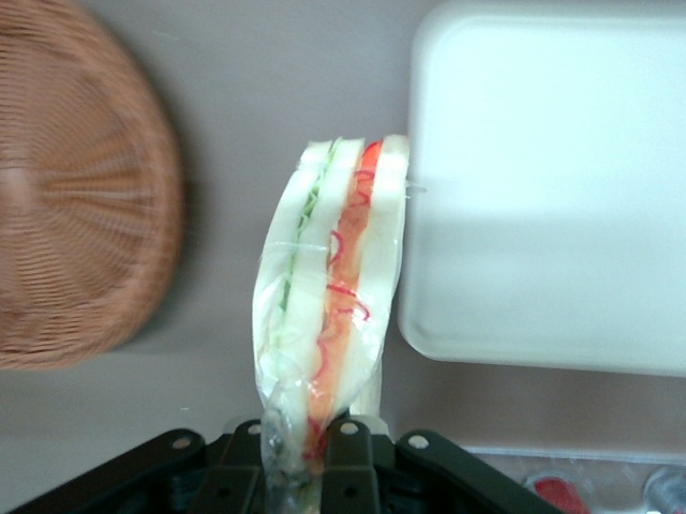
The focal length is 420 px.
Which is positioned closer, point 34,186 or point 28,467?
point 34,186

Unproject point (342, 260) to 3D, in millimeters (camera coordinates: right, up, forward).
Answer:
(-1, 1, 145)

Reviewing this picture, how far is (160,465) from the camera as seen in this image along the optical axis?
10.0 centimetres

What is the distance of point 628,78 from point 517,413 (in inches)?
11.27

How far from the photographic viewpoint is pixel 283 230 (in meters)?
0.153

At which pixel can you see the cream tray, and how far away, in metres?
(547, 182), 0.316 metres

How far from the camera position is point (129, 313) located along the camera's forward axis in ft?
1.043

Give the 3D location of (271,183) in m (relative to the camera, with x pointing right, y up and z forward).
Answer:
(-0.059, 0.063, 0.331)

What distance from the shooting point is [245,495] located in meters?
0.084

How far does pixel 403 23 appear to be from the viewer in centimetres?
29.3

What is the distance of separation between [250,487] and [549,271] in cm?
31.3

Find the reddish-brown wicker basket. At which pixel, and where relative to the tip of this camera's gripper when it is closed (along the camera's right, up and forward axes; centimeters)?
[64, 193], offset (-21.4, 10.8, 16.9)

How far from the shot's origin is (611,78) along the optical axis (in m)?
0.292

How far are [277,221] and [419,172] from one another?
19.1cm

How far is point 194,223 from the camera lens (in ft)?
1.128

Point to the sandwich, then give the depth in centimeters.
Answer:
(327, 289), 13.8 centimeters

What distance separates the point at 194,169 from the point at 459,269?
0.228 metres

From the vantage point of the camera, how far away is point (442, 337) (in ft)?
1.174

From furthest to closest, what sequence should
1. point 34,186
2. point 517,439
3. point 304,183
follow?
1. point 517,439
2. point 34,186
3. point 304,183

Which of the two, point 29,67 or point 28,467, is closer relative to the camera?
point 29,67
